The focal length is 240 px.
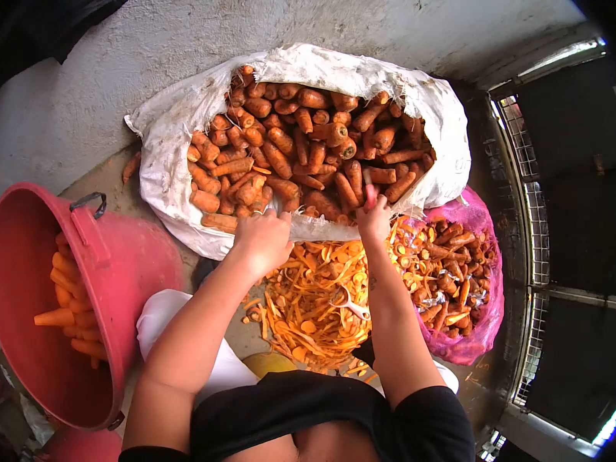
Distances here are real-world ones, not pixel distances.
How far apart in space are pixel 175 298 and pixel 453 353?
1.001 metres

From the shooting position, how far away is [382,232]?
0.536m

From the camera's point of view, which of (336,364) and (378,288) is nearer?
(378,288)

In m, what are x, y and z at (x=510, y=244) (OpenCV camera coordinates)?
(1.347, 0.069, 1.131)

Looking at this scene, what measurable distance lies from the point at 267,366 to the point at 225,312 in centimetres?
51.8

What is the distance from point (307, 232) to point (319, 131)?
0.277m

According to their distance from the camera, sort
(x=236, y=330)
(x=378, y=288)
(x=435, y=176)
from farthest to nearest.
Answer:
(x=236, y=330) → (x=435, y=176) → (x=378, y=288)

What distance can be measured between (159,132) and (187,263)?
41.7cm

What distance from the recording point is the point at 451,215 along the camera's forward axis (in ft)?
2.453

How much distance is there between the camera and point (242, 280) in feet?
0.848

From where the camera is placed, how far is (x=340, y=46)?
0.607 m

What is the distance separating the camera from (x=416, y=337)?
29.9cm

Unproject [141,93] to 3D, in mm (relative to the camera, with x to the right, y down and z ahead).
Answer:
(-446, -381, 438)

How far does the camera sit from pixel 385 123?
0.618 meters

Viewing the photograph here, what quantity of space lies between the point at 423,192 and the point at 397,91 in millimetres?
298

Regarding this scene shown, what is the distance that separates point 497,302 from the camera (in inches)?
29.39

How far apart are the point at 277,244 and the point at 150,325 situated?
0.215 meters

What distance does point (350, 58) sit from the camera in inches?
20.68

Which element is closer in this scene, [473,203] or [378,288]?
[378,288]

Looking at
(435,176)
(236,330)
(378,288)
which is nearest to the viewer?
(378,288)

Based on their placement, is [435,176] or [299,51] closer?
[299,51]

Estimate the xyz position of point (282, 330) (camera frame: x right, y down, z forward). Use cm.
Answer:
(-8.6, 33.6, 74.5)

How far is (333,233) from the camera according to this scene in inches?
25.63
